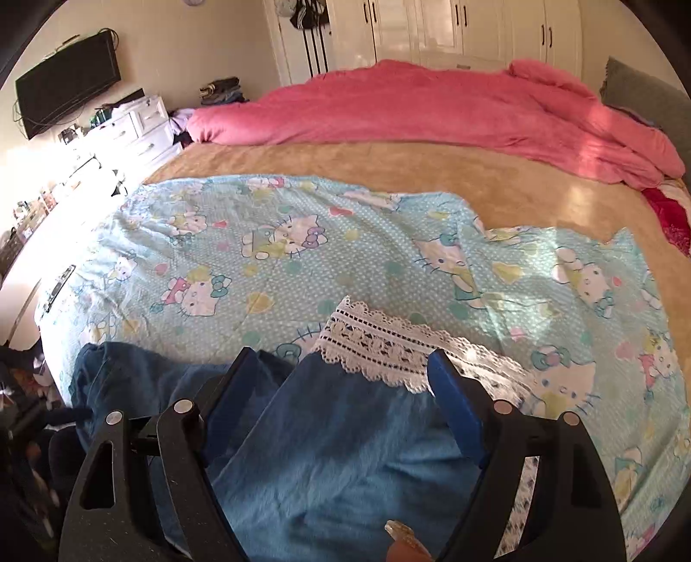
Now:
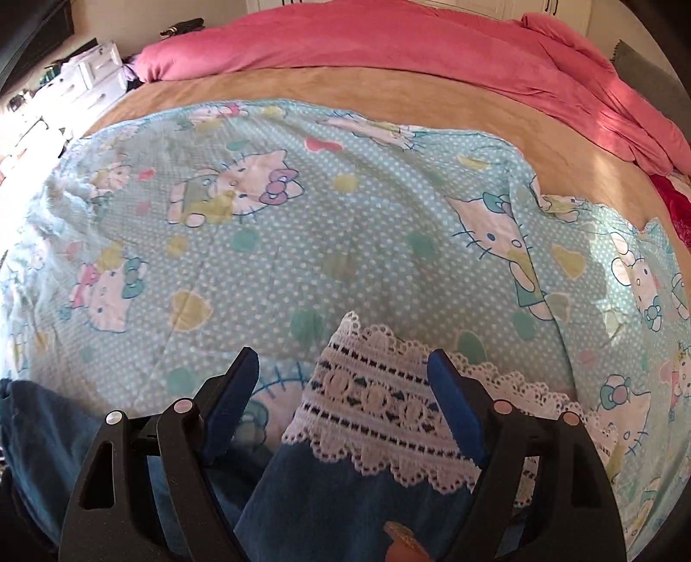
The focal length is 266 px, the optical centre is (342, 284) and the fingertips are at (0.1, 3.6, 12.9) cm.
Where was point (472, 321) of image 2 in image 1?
[420, 307]
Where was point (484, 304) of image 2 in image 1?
[430, 298]
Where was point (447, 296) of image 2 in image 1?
[405, 294]
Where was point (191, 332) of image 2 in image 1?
[260, 313]
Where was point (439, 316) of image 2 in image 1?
[398, 304]
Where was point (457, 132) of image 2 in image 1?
[429, 194]
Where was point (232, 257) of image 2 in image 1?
[286, 276]
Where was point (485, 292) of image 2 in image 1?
[431, 292]
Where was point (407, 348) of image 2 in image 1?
[374, 313]
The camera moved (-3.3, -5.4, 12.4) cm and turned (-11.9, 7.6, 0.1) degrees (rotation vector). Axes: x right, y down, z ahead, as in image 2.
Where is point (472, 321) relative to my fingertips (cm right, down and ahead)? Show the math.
In image 1: (420, 307)
Lens distortion: too large to triangulate
Estimated depth: about 14.1 cm
Right of the camera: about 7.6 cm
Down from the camera: about 2.2 cm
From the fingertips = (right, down, depth) - fingertips = (7.6, 2.2, 14.1) - (0.1, 3.6, 12.9) = (7.5, -1.4, 1.2) cm
Would the fingertips close on that exact spot? no
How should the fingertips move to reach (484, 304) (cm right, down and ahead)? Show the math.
In image 1: (430, 298)
Lens distortion: too large to triangulate
Estimated depth: about 14.6 cm
Right of the camera: about 8.7 cm
Down from the camera: about 1.2 cm
From the fingertips = (right, down, depth) - fingertips = (8.7, 1.2, 14.6) - (0.1, 3.6, 12.9) = (8.6, -2.4, 1.7) cm
Would the fingertips close on that exact spot? no
